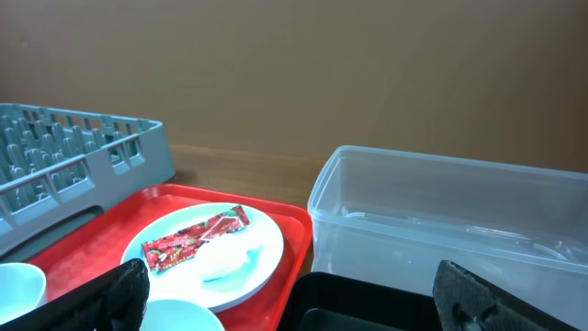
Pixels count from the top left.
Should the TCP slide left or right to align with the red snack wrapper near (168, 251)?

Left.

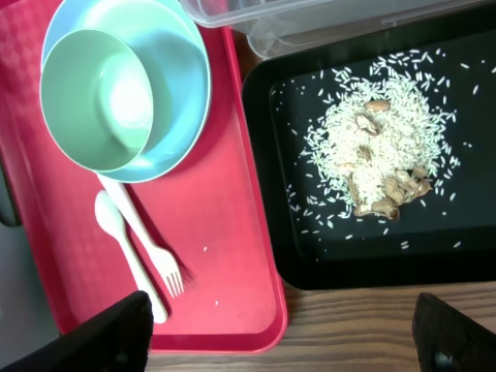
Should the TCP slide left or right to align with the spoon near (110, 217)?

Left.

